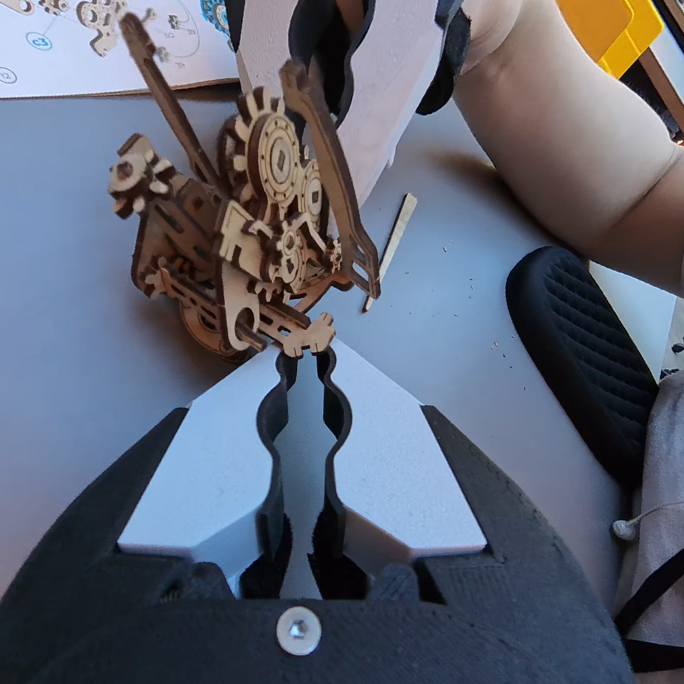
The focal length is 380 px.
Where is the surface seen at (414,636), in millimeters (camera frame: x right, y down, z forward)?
(9, 39, 48)

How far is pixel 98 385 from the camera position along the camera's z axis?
113mm

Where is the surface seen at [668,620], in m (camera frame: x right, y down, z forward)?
(0.174, 0.151, 0.207)

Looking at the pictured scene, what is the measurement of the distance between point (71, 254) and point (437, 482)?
13.4cm

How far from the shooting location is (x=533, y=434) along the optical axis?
247 mm

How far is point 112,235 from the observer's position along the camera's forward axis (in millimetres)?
133

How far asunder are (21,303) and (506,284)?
0.287 metres

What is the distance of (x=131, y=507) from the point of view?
0.065m

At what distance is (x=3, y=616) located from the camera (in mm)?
48

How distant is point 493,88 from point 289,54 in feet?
0.642

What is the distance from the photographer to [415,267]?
0.235 metres

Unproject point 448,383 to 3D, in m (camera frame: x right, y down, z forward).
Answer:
(0.058, 0.025, 0.216)

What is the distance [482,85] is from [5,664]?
0.333m

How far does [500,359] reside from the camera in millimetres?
254

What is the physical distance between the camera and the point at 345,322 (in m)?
0.187

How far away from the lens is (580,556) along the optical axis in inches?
9.10
